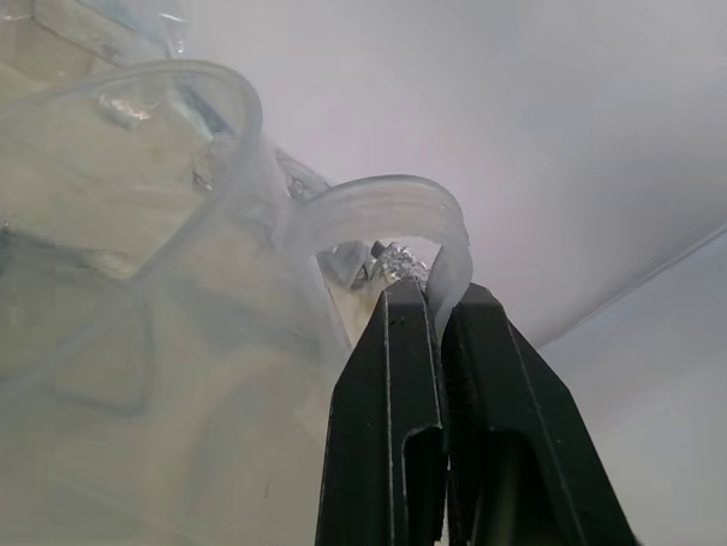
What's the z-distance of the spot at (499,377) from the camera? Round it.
About 0.06 m
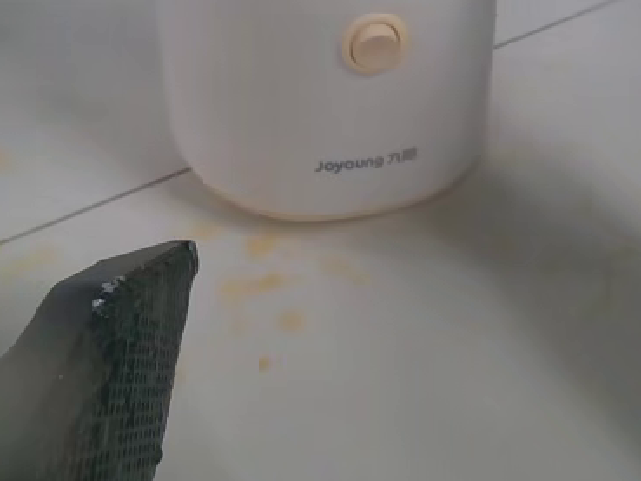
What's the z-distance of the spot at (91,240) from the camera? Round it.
About 0.26 m
